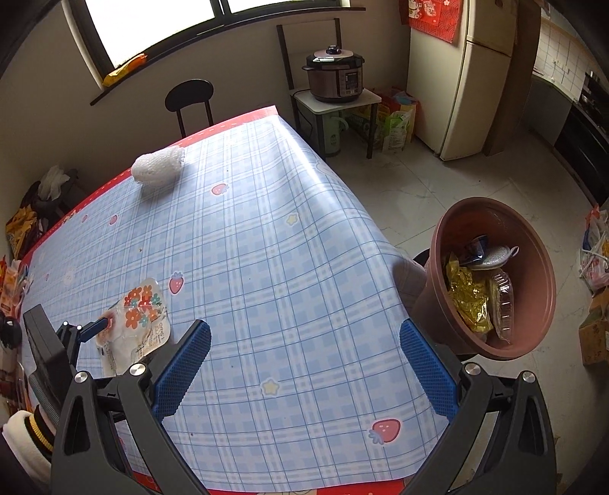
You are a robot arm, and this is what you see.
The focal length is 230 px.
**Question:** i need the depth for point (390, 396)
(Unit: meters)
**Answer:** 0.158 meters

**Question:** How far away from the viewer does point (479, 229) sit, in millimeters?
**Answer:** 331 millimeters

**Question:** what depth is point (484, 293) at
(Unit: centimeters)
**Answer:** 31.3 centimeters

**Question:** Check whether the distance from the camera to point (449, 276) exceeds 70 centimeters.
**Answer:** No

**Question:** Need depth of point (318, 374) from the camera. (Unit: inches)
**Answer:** 7.7 inches

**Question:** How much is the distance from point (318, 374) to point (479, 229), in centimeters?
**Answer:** 36.5 centimeters

